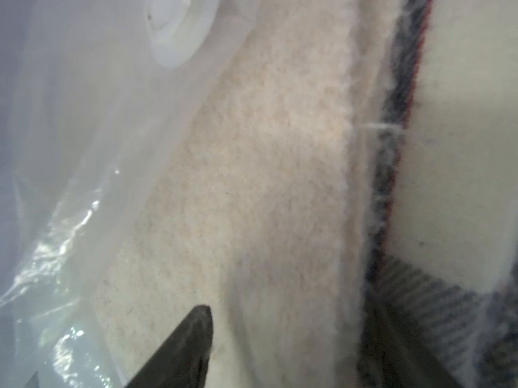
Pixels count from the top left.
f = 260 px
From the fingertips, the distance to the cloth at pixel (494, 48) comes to 101 mm.
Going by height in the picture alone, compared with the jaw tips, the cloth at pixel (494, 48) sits higher.
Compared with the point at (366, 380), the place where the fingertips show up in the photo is higher.
